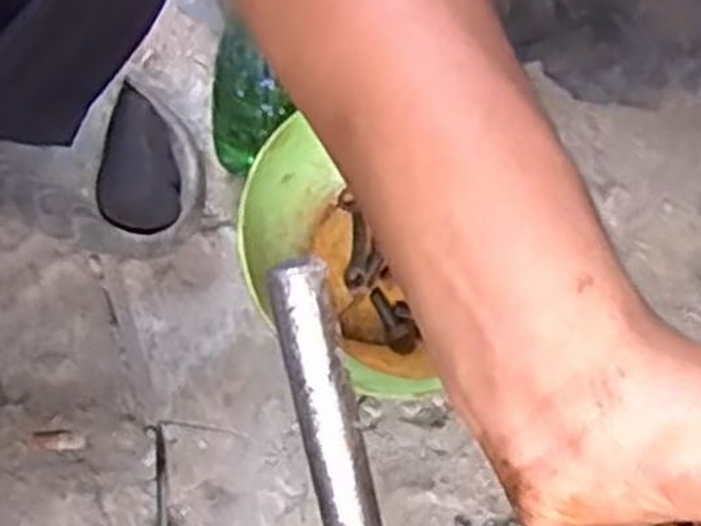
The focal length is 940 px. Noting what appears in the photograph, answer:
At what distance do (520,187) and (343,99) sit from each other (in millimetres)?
66

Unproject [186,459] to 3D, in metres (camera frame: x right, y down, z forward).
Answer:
(-0.106, 0.126, 0.593)

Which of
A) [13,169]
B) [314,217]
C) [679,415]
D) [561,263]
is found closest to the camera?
[679,415]

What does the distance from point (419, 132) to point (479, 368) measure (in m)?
0.070

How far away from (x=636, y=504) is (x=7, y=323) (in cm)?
47.7

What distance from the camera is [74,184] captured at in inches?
22.77

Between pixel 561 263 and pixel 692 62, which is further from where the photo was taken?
pixel 692 62

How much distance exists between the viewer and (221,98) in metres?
0.603

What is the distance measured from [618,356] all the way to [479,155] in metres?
0.070

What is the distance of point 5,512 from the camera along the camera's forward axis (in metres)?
0.578

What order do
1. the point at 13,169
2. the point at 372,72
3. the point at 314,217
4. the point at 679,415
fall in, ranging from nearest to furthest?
the point at 679,415 < the point at 372,72 < the point at 13,169 < the point at 314,217

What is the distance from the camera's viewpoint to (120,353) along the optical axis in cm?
61.7

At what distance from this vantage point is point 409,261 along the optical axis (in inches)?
10.69

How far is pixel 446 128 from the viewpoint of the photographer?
270 millimetres

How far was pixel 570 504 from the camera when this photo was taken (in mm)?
231

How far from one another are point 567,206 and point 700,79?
39.6 cm

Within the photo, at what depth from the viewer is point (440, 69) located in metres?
0.277

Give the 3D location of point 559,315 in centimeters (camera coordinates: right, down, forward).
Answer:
(5.2, 1.3, 23.5)

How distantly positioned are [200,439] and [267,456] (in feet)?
0.148

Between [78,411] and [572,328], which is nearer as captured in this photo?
[572,328]

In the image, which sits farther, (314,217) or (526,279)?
(314,217)

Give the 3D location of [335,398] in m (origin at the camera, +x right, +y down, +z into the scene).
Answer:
(-0.003, 0.031, 0.210)

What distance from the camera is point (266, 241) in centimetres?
61.6
